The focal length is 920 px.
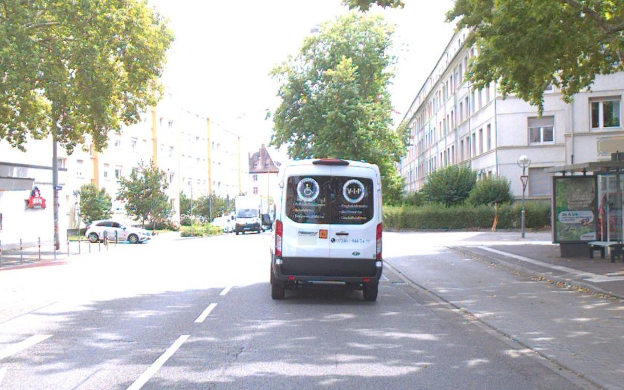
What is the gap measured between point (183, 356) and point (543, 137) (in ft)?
164

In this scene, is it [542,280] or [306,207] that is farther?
[542,280]

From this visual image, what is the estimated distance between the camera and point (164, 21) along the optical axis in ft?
121

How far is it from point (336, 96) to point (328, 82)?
49.8 inches

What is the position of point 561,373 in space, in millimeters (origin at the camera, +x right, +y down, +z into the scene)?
(2512, 1721, 9259)

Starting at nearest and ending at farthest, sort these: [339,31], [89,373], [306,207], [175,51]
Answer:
[89,373] → [306,207] → [175,51] → [339,31]

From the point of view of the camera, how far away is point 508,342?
11.5 meters

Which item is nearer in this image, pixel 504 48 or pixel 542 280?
pixel 542 280

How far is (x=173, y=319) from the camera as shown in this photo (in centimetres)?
1379

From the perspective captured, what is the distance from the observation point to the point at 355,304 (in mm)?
16116

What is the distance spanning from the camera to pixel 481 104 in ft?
212

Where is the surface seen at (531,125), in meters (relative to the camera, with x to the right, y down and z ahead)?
(14.44, -4.35, 60.84)

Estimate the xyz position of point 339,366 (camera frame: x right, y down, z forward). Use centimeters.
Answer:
(28, 172, 961)

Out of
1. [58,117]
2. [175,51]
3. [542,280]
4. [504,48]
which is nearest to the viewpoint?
[542,280]

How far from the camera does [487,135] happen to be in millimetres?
62878

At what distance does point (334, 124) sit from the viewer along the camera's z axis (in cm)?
7284

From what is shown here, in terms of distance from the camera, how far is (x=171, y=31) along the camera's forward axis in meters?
36.8

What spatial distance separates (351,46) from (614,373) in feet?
222

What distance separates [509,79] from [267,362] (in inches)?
849

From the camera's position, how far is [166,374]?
29.9 ft

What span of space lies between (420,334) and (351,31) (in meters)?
63.6

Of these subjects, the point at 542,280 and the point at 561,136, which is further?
the point at 561,136

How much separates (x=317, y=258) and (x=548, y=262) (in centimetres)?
1011
